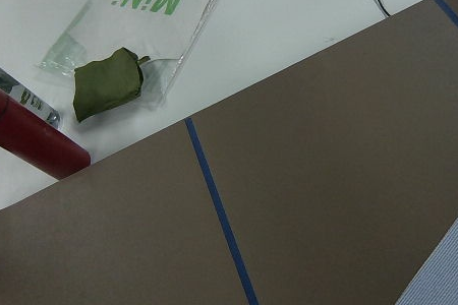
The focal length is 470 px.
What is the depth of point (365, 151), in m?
0.60
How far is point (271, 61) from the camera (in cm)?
83.1
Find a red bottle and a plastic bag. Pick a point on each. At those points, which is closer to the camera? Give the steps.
Red bottle: at (0, 119), depth ≈ 62.9 cm
Plastic bag: at (150, 7), depth ≈ 96.1 cm
Comparison: 62.9 < 96.1
Closer to the camera: red bottle
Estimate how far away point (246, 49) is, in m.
0.86
